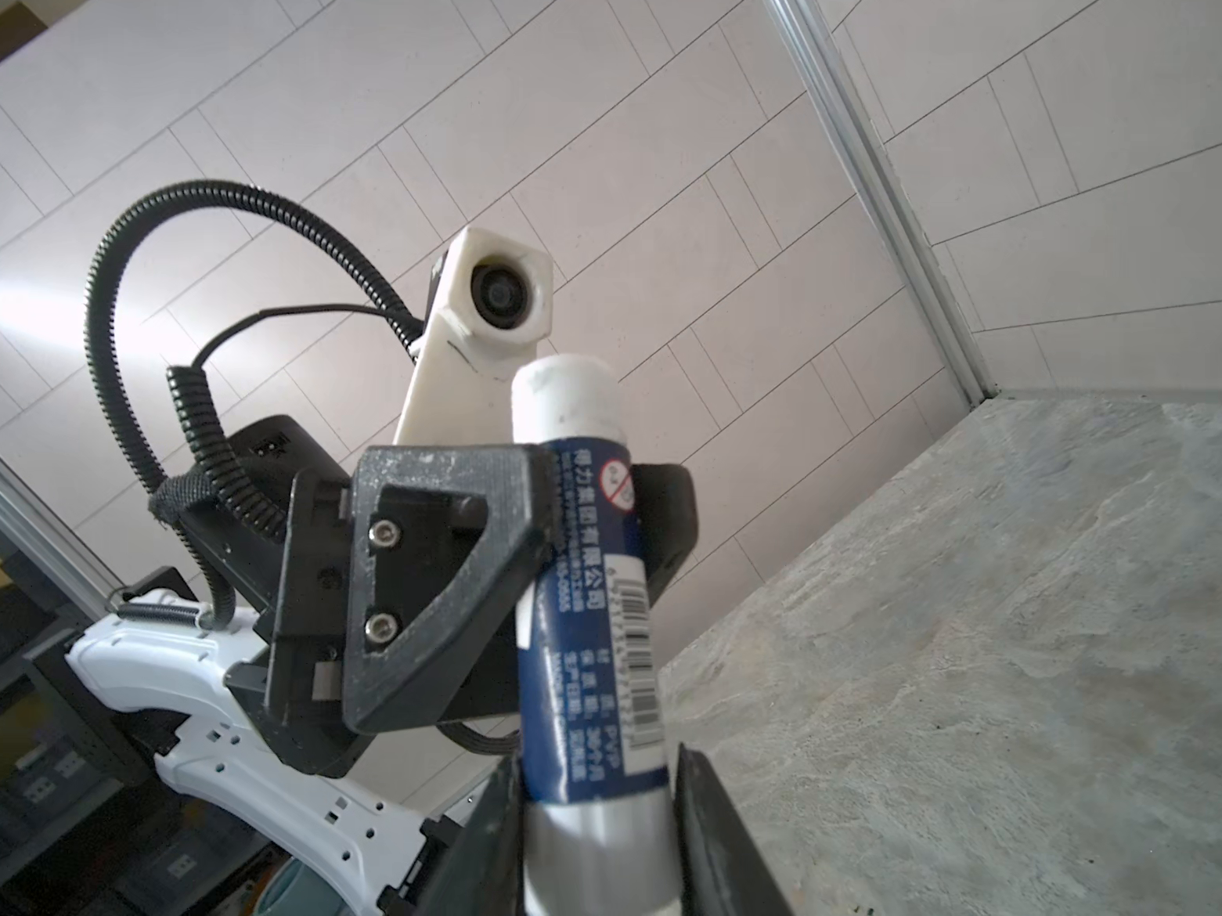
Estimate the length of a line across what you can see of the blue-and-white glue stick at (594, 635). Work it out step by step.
True size ≈ 2.3 cm
Edges: (517, 638), (649, 634)
Size in pixels = √((649 − 517)² + (638 − 634)²) = 132 px
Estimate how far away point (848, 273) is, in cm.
70.1
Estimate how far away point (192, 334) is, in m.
0.62
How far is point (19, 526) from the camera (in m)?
0.59
